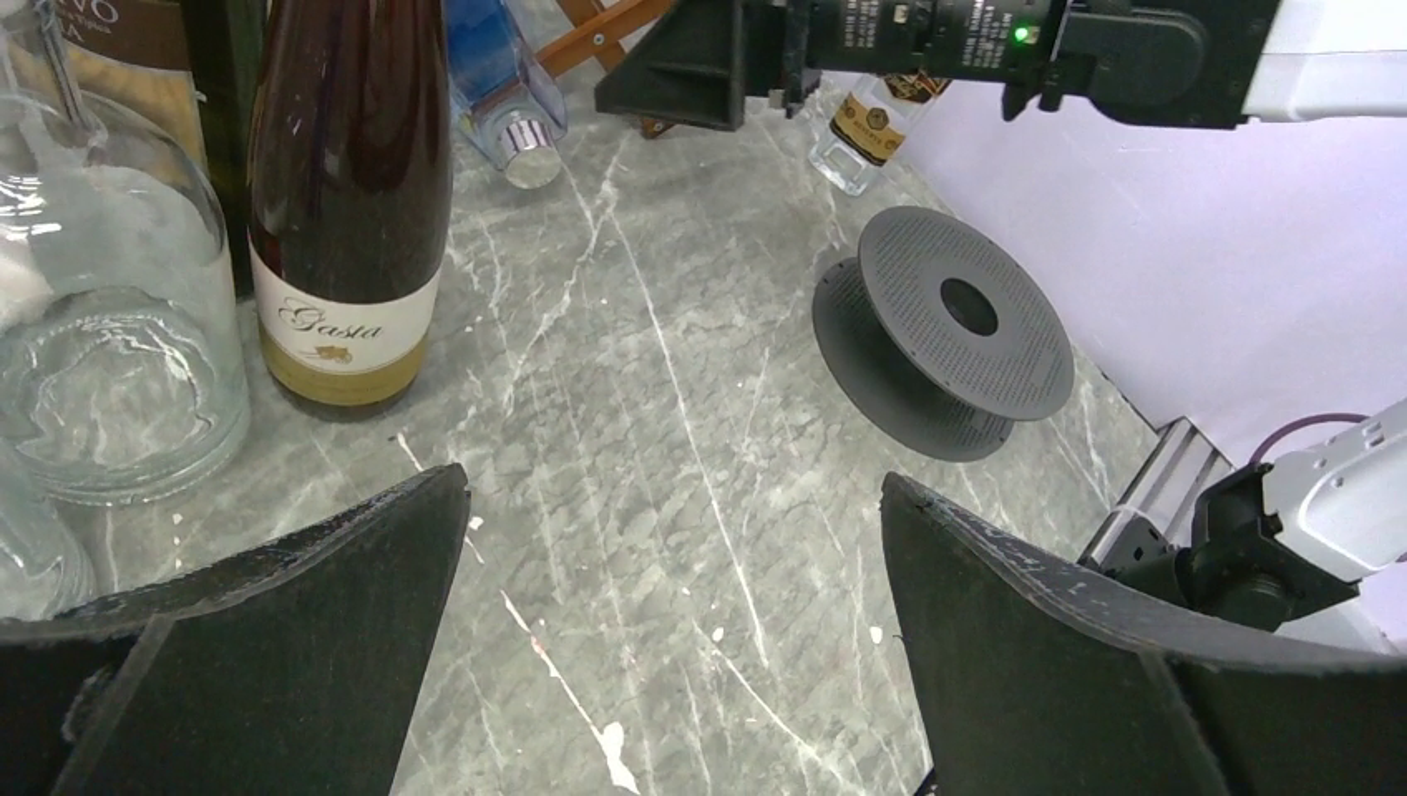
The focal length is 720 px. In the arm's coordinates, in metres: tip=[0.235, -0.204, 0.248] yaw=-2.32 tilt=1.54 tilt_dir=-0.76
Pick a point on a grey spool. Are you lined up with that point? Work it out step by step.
Grey spool: pixel (954, 365)
Where the gripper would land if lowered vertically: (477, 725)
Offset right in the image ≈ 0.263 m
Offset up in the image ≈ 0.243 m
Image right, in the arm's axes = (cos(yaw), sin(yaw)) = (cos(-2.32), sin(-2.32)) = (-0.681, -0.732)
Image up, in the arm's axes = (-sin(yaw), cos(yaw)) = (0.732, -0.681)
Move = offset right × image right + offset up × image up = 0.263 × (-0.681, -0.732) + 0.243 × (0.732, -0.681) = (-0.001, -0.358) m
Goal = tip + move = (0.235, -0.204) + (-0.001, -0.358) = (0.234, -0.562) m
Length of the move = √((-0.001)² + (-0.358)²) = 0.358 m
Lined up (within 0.02 m)? 0.358 ≥ 0.02, so no
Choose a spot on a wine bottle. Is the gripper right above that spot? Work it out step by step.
Wine bottle: pixel (163, 53)
Where the gripper would land if lowered vertically: (477, 725)
Offset right in the image ≈ -0.173 m
Offset up in the image ≈ 0.173 m
Image right, in the arm's axes = (cos(yaw), sin(yaw)) = (cos(-2.32), sin(-2.32)) = (-0.681, -0.732)
Image up, in the arm's axes = (-sin(yaw), cos(yaw)) = (0.732, -0.681)
Move = offset right × image right + offset up × image up = -0.173 × (-0.681, -0.732) + 0.173 × (0.732, -0.681) = (0.244, 0.009) m
Goal = tip + move = (0.235, -0.204) + (0.244, 0.009) = (0.479, -0.195) m
Length of the move = √(0.244² + 0.009²) = 0.244 m
Lined up (within 0.02 m)? 0.244 ≥ 0.02, so no
